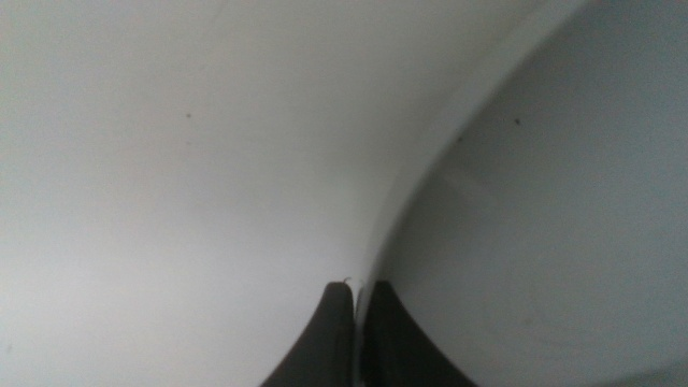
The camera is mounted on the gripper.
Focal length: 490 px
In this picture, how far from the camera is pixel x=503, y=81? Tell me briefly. 4.2 inches or so.
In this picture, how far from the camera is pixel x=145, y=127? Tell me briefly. 4.7 inches or so.
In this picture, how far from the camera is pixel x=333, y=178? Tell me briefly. 5.2 inches or so.
